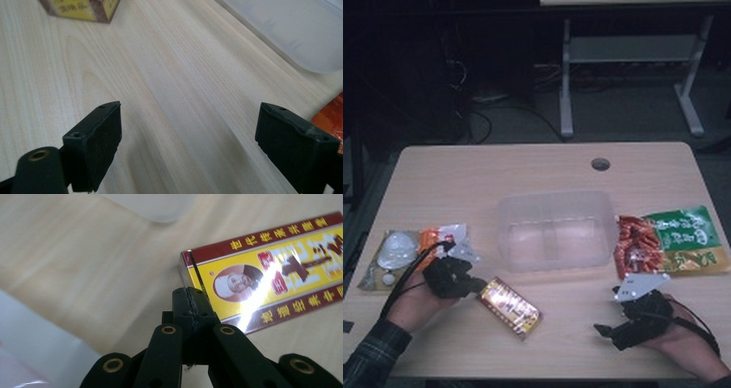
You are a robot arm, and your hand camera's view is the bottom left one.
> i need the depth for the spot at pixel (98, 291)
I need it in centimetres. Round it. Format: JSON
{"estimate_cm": 13}
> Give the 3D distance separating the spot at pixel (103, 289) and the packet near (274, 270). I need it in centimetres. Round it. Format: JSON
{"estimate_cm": 13}
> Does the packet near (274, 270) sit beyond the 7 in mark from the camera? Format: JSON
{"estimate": false}
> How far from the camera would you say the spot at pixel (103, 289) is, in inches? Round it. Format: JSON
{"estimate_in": 5}
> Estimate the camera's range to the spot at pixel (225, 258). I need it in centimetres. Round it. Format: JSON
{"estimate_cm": 14}
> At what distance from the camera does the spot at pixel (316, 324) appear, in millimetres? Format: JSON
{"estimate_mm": 129}
